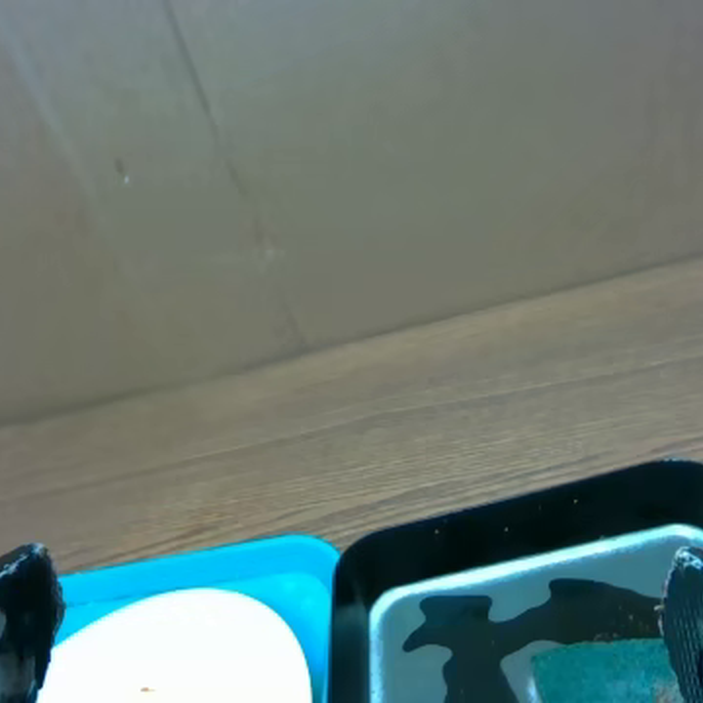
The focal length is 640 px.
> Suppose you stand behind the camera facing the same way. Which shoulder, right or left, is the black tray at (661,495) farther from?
left
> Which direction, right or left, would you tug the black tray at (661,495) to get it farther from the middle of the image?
right
